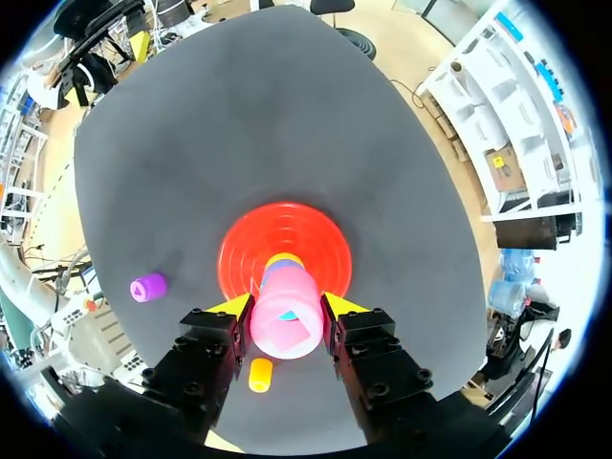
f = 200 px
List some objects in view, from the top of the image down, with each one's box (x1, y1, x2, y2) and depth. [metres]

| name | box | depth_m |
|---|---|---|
| cardboard box | [421, 92, 444, 120] | 1.044 |
| cardboard box | [436, 115, 457, 140] | 1.028 |
| cardboard box | [451, 139, 470, 163] | 1.016 |
| red plate | [217, 202, 352, 299] | 0.240 |
| purple plastic cap | [130, 273, 167, 303] | 0.217 |
| yellow plastic cap | [249, 358, 273, 393] | 0.230 |

